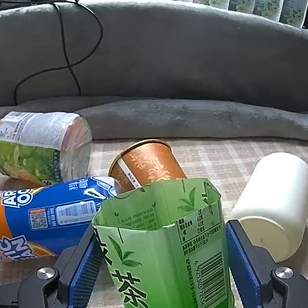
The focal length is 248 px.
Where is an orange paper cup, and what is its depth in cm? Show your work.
Position in the image: (146, 165)
Opposite edges: (108, 172), (174, 156)
Size in the image = sqrt((174 - 108)^2 + (172 - 156)^2) = 68 px
Real size: about 6.4 cm
Depth = focal length * real size / size in the image = 248 * 6.4 / 68 = 23.3 cm
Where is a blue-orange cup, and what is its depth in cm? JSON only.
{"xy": [37, 215], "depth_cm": 16.2}
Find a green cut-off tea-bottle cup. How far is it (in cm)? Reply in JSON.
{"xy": [170, 279], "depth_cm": 8.6}
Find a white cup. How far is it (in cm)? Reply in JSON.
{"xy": [278, 203], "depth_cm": 18.1}
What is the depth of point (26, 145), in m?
0.215
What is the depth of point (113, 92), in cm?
35.8
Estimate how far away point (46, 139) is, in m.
0.214
